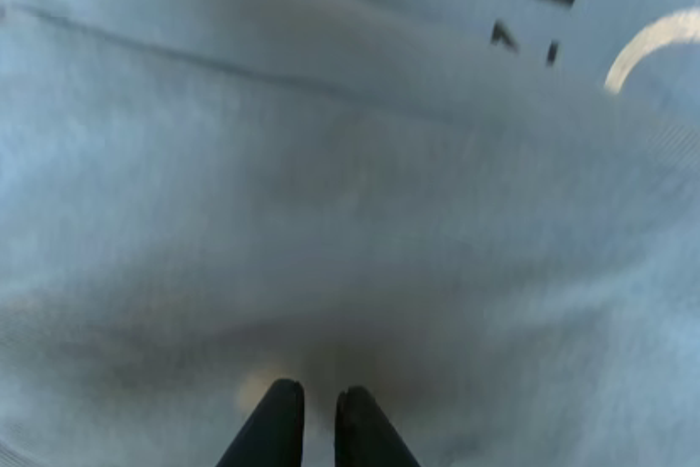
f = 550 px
Calculate the end-effector-frame translation, excluding approach, that aligns the gripper with the dusty blue garment @ [256, 186]. Answer in centimeters.
1.4 to the left; 2.5 up
With 6.2 cm more along my pointing direction, would I still be short of the dusty blue garment @ [256, 186]? Yes or no?
no
